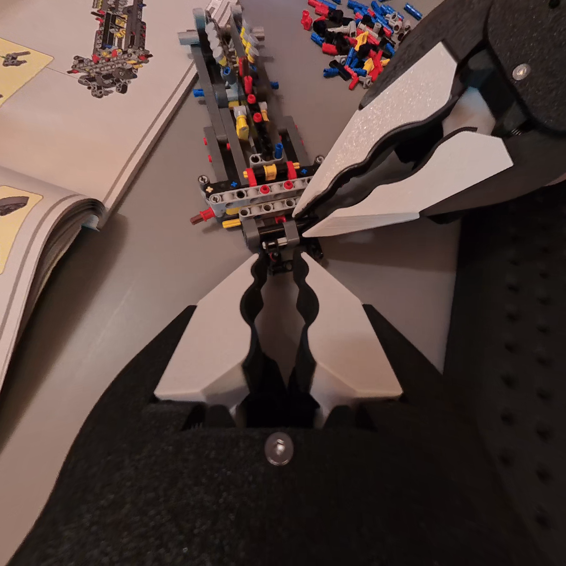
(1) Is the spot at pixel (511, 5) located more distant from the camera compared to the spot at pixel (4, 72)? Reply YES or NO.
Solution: NO
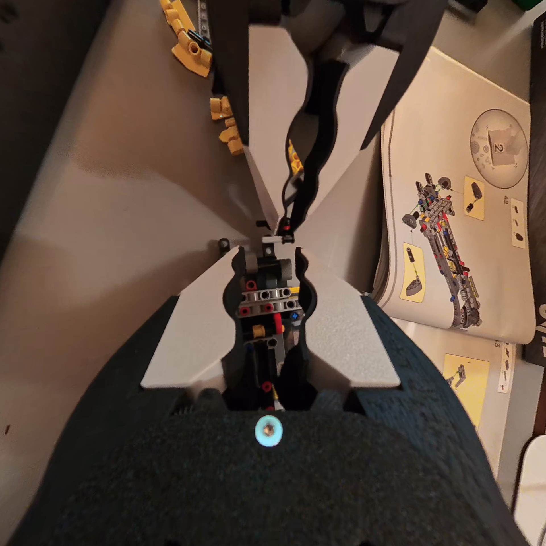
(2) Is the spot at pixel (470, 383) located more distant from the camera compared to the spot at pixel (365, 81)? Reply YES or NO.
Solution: YES
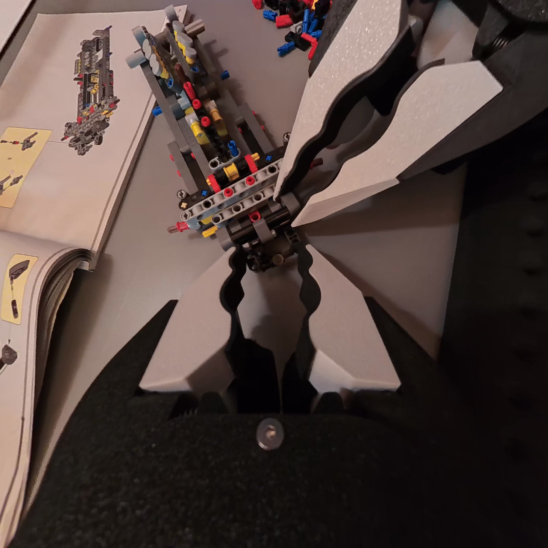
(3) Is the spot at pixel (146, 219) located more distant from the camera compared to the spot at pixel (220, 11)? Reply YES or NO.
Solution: NO
